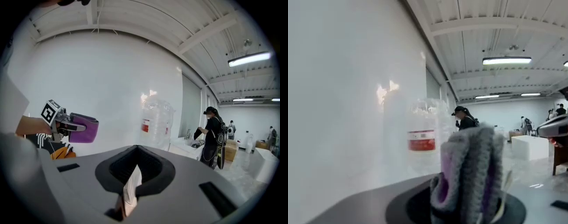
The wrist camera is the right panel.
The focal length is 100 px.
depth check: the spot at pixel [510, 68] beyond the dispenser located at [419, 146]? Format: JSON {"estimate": true}
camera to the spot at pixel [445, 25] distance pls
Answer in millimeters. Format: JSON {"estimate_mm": 1424}
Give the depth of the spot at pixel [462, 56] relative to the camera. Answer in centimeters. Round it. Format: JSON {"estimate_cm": 231}
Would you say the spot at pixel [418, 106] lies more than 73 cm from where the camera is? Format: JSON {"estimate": false}
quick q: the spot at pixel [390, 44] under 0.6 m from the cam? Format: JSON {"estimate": false}
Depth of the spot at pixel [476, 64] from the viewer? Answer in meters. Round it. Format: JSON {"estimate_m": 2.61}
